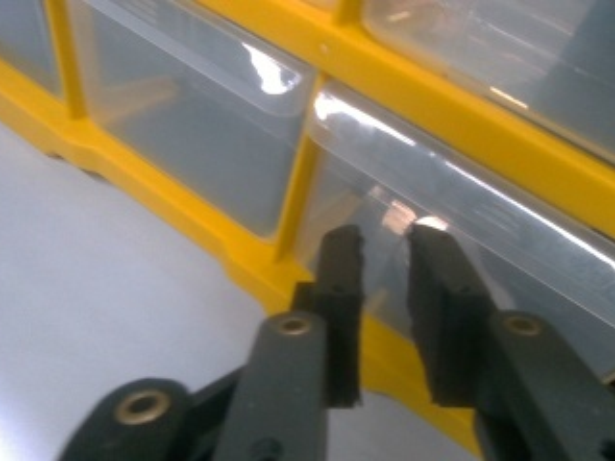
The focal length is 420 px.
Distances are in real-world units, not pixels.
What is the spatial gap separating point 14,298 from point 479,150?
0.172m

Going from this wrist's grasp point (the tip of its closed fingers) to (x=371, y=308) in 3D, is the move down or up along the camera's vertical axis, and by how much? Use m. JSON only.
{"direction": "down", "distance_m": 0.023}

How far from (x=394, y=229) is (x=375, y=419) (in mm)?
83

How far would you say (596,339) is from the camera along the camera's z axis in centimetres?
11.0

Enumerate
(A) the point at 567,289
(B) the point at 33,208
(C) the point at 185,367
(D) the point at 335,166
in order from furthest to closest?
(B) the point at 33,208 → (C) the point at 185,367 → (D) the point at 335,166 → (A) the point at 567,289

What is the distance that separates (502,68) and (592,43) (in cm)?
1.8

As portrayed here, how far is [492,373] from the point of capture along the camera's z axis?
0.216ft

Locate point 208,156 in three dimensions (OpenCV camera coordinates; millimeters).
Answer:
(-39, -30, 173)

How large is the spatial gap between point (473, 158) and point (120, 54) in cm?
14.3

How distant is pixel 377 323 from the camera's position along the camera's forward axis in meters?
0.160

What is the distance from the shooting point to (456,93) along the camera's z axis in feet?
0.317

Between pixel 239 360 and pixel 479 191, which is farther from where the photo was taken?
pixel 239 360

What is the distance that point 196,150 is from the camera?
17.6 centimetres

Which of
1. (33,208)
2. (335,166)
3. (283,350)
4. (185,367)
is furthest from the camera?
(33,208)

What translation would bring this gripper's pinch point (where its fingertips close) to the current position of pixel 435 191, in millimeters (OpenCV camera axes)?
(14, -17, -4)

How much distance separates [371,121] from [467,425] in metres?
0.107

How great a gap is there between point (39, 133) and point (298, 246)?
0.141m

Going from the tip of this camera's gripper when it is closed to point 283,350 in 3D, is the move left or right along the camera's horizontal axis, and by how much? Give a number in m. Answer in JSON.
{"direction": "left", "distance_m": 0.023}

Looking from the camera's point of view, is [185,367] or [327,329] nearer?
[327,329]

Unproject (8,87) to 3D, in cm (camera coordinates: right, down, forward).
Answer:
(-14.1, -6.8, 21.1)

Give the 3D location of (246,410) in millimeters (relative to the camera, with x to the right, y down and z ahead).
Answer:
(-7, 23, 53)

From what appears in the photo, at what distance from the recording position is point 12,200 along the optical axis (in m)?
0.197

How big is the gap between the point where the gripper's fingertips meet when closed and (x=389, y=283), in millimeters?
32

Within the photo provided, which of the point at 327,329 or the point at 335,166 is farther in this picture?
the point at 335,166

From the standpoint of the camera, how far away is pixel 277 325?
0.071 m

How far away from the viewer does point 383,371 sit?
0.154 meters

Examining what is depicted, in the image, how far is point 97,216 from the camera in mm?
201
